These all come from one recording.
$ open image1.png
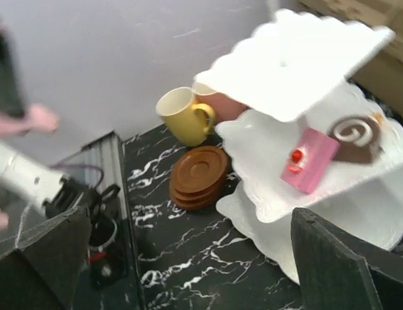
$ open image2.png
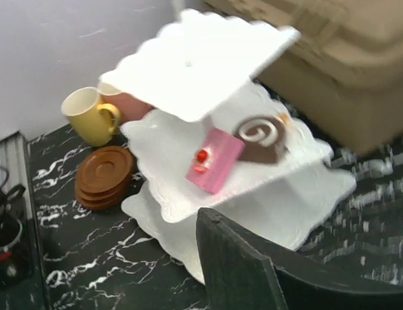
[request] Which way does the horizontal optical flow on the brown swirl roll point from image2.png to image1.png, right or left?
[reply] right
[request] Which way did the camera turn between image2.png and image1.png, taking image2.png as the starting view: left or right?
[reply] left
